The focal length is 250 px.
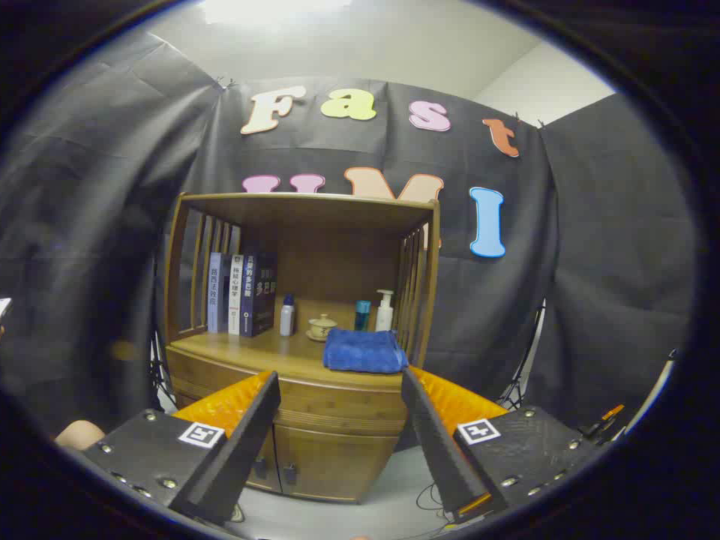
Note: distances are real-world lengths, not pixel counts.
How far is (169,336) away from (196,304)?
0.475 feet

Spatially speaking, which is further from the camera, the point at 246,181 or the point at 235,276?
the point at 246,181

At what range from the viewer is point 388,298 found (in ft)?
2.210

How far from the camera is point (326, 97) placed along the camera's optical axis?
79.8 cm

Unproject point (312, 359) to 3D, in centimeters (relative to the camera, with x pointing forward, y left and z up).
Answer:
(50.2, 10.3, -22.7)

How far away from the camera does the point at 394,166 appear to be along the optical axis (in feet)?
2.601

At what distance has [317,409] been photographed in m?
0.388

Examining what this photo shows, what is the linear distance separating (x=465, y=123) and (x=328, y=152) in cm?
61.7

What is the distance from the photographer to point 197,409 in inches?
2.93

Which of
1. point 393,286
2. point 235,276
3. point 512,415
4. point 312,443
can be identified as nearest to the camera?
point 512,415

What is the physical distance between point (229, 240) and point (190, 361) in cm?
43.3

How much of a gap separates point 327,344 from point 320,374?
0.310 ft

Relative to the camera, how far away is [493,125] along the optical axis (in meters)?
0.802

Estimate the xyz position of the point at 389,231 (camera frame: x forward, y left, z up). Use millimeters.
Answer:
(667, -82, 122)

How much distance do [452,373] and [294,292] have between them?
26.03 inches

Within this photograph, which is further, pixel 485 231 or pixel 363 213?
pixel 485 231

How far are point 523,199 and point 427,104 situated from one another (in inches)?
24.14

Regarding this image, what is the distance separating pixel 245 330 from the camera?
0.592 meters

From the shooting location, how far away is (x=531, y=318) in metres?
0.801

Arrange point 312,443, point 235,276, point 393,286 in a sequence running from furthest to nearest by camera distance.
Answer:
point 393,286 → point 235,276 → point 312,443

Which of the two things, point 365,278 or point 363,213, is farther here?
point 365,278

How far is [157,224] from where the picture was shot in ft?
2.222

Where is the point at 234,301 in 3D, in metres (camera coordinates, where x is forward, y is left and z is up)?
(0.597, 0.338, -0.094)
